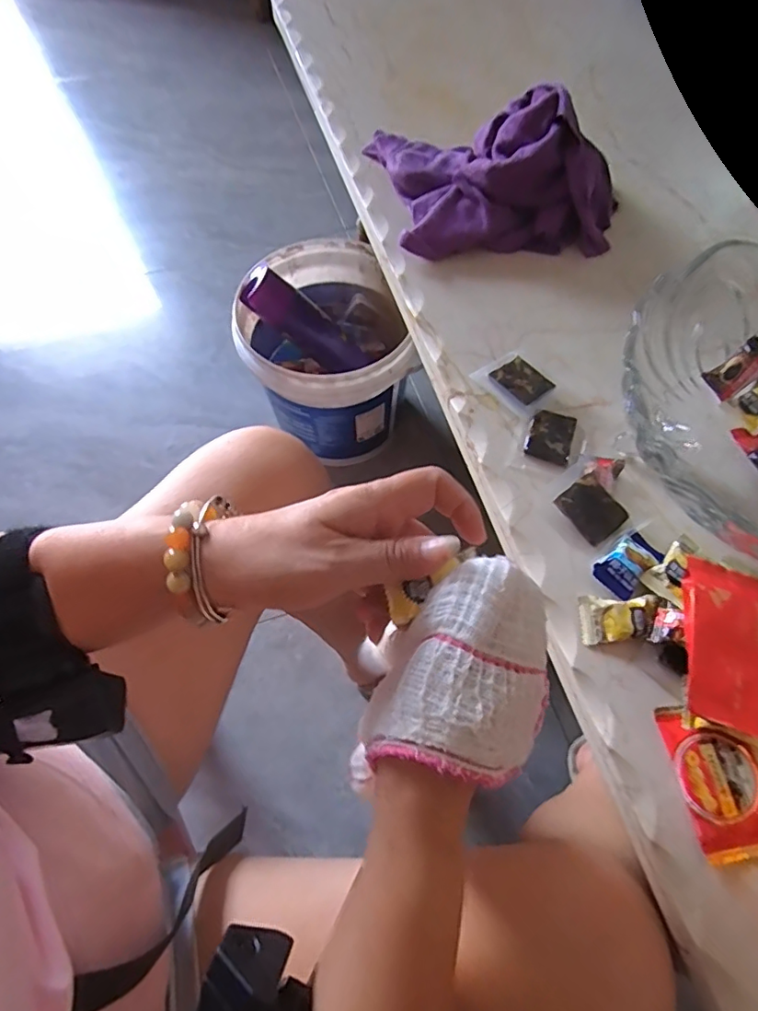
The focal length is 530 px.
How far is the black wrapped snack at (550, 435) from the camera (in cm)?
39.8
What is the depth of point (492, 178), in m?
0.435
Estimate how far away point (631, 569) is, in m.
0.345
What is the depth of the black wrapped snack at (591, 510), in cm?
36.3
